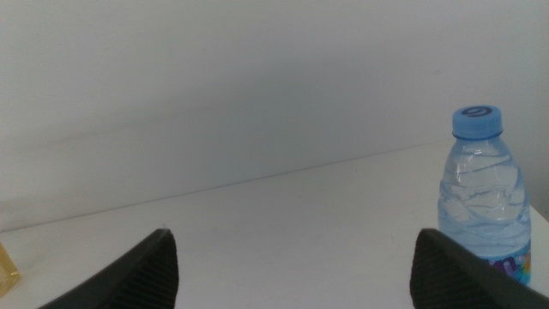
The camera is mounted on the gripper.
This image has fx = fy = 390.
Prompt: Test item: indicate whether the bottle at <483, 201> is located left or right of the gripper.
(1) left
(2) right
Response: 2

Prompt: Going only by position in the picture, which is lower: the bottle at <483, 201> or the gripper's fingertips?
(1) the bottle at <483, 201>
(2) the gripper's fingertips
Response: 2

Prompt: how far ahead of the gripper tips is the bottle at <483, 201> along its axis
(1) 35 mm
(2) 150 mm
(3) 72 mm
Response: 2

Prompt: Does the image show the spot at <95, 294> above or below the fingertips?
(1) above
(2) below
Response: 2

